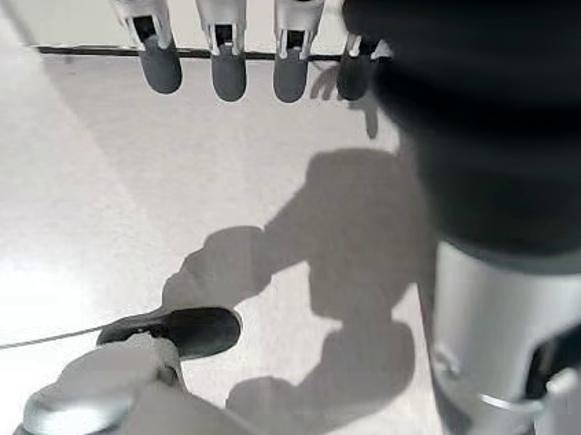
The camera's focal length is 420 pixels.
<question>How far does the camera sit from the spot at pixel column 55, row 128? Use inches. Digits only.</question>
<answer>23.8</answer>
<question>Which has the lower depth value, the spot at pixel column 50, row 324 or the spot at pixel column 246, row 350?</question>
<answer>spot at pixel column 50, row 324</answer>
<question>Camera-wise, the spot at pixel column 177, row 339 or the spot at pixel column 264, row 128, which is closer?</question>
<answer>spot at pixel column 177, row 339</answer>
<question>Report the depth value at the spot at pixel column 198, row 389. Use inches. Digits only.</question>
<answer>25.2</answer>
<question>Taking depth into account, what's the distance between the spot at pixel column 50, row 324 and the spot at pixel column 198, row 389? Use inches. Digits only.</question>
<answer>9.3</answer>
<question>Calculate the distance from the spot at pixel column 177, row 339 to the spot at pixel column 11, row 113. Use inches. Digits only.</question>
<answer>16.3</answer>
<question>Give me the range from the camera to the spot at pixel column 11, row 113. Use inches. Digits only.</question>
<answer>23.2</answer>
